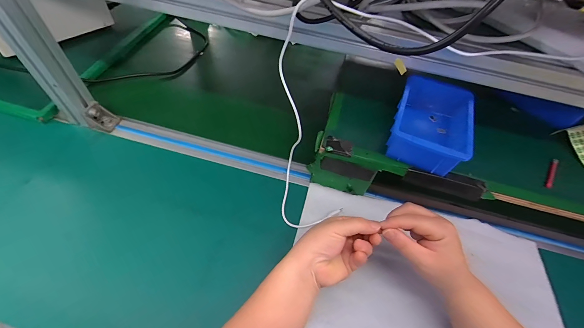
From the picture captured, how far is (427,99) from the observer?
1.452ft

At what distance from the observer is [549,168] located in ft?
1.42

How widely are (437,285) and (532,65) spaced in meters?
0.33

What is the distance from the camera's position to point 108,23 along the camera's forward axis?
662 millimetres

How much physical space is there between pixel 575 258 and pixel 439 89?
358 millimetres

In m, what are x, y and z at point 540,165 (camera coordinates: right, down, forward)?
(0.397, 0.002, 0.437)

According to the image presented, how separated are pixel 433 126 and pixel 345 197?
18.1 cm

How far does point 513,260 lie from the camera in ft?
1.40

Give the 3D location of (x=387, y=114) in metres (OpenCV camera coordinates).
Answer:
(0.163, -0.085, 0.470)

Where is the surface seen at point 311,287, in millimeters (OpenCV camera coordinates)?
(22, 139, 308)

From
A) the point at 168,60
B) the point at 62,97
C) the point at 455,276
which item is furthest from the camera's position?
the point at 168,60

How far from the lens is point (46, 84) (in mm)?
432

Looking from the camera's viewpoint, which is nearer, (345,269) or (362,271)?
(345,269)

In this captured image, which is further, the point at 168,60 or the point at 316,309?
the point at 168,60

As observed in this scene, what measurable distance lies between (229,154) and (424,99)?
34.7 centimetres

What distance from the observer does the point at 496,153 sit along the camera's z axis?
1.605ft

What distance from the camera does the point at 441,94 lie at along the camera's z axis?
0.43 meters

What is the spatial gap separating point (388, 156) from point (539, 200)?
209 mm

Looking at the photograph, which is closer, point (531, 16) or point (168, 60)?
point (531, 16)

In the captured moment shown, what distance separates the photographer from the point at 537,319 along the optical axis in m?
0.39

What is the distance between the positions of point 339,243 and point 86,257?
35.6cm

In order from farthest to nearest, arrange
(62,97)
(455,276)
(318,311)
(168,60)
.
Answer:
(168,60) > (62,97) > (318,311) > (455,276)

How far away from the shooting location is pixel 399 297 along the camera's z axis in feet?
1.24
